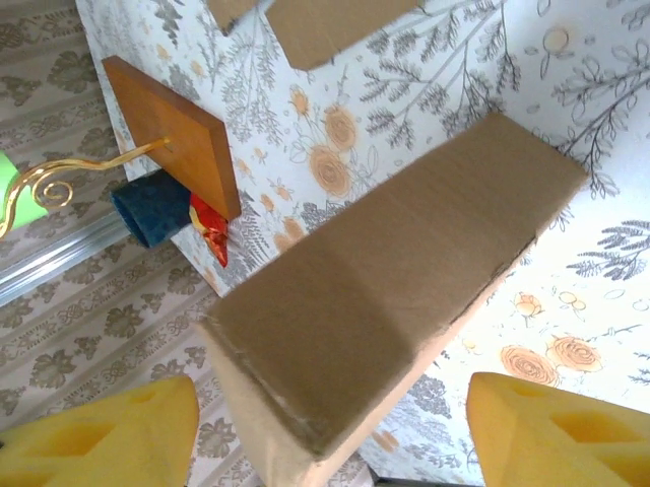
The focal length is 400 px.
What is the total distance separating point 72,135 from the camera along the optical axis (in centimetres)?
60.9

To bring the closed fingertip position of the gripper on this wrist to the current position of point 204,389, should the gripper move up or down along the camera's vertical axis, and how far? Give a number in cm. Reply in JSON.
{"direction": "down", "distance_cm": 23.9}

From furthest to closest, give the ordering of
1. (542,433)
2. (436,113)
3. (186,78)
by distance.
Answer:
1. (186,78)
2. (436,113)
3. (542,433)

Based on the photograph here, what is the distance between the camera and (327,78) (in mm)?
248

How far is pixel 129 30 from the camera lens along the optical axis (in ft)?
1.319

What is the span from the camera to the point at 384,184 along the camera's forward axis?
15.0cm

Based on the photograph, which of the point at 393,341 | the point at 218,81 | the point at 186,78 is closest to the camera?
the point at 393,341

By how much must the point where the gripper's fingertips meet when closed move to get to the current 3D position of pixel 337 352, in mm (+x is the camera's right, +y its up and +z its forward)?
(2, 5, 18)

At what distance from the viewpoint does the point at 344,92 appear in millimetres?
244

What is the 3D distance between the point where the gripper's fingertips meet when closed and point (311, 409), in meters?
0.012

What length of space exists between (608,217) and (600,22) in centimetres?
8.1

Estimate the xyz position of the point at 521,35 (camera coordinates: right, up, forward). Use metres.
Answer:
(0.079, 0.085, 0.159)

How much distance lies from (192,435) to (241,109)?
29.5cm

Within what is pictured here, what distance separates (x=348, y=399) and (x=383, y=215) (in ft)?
0.211

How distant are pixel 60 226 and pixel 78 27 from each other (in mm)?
385

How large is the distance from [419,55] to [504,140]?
6.2 centimetres

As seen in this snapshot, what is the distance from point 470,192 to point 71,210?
2.568ft

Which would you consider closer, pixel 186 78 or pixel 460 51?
pixel 460 51

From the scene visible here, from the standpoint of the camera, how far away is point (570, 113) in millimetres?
163

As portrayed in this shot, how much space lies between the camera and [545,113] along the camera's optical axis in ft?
0.556

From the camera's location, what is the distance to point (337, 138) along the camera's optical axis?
0.272 metres

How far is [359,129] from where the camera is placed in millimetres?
253

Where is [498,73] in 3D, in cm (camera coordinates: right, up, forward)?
(7.5, 7.5, 17.4)

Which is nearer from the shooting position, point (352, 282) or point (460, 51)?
point (352, 282)

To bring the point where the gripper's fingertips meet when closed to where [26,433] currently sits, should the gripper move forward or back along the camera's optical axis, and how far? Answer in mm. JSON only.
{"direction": "back", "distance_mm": 27}

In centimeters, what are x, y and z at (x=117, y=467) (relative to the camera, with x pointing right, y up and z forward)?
(-3.2, -3.5, 6.0)

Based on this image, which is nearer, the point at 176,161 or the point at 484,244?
the point at 484,244
